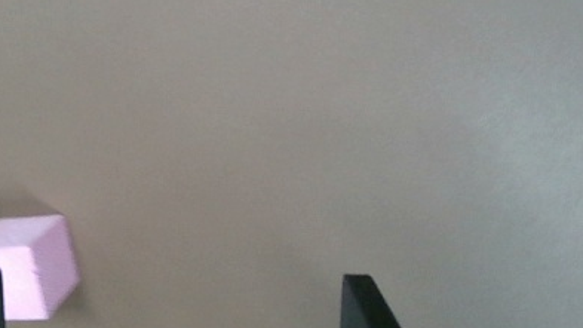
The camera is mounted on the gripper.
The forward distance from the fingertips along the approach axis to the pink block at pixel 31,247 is 253 mm.
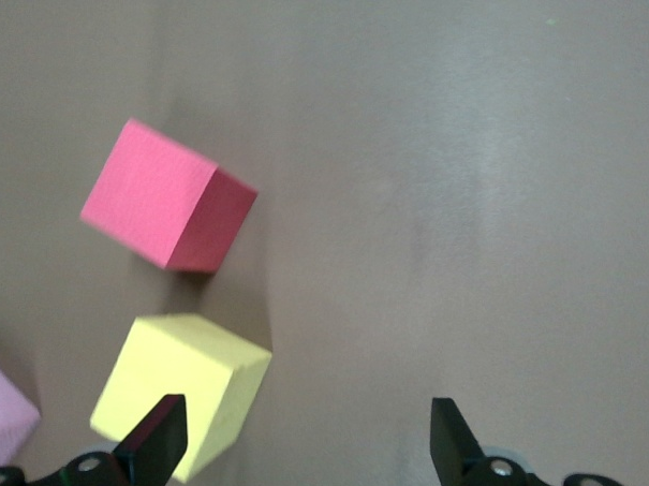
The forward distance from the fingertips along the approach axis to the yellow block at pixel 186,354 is 48 mm.
